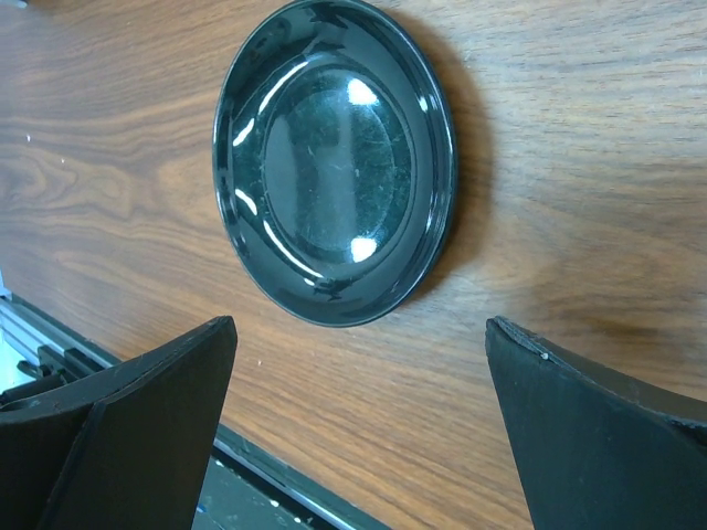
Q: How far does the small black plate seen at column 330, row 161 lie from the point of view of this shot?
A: Roughly 21.5cm
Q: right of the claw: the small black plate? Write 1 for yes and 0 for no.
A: 0
